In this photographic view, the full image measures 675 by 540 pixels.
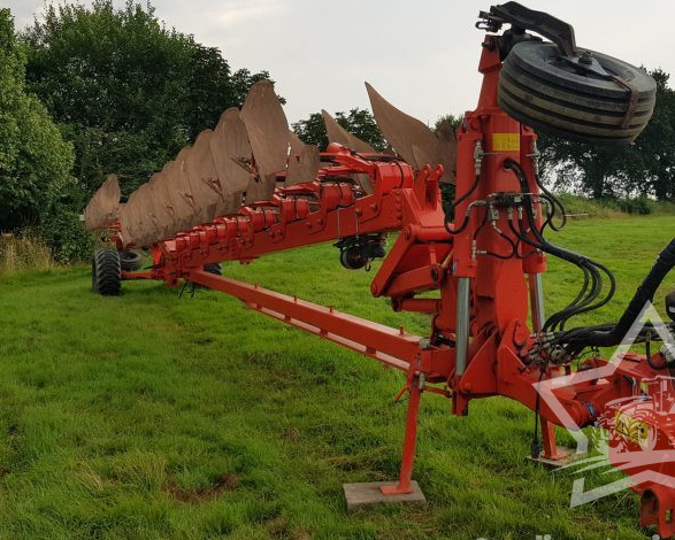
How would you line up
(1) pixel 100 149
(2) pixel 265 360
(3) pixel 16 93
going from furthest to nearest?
1. (1) pixel 100 149
2. (3) pixel 16 93
3. (2) pixel 265 360

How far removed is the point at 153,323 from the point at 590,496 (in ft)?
25.2

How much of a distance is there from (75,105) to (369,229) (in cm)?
2627

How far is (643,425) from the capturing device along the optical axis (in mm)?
2545

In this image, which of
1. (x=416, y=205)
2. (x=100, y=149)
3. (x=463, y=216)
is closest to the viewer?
(x=463, y=216)

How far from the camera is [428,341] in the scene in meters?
4.34

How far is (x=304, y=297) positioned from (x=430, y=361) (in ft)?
24.9

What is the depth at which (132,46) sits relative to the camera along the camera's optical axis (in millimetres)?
29081

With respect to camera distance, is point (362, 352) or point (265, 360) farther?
point (265, 360)

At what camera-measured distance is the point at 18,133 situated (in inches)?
712

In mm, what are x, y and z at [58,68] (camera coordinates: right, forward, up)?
(-11433, 28160, 8293)

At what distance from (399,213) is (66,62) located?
27680 mm

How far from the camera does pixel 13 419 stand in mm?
5872

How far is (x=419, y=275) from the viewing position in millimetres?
4398

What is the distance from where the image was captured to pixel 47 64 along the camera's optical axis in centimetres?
2813

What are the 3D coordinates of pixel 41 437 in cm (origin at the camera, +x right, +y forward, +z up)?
(-228, 532, -130)

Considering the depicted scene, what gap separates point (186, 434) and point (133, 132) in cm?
2444

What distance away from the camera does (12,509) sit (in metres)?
4.15

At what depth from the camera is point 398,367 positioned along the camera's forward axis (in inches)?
186

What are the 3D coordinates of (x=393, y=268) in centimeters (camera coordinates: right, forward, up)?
(40, 464, 1)

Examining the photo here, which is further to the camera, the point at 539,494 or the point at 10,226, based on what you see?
the point at 10,226

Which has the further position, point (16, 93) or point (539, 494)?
point (16, 93)

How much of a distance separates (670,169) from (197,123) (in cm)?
3640
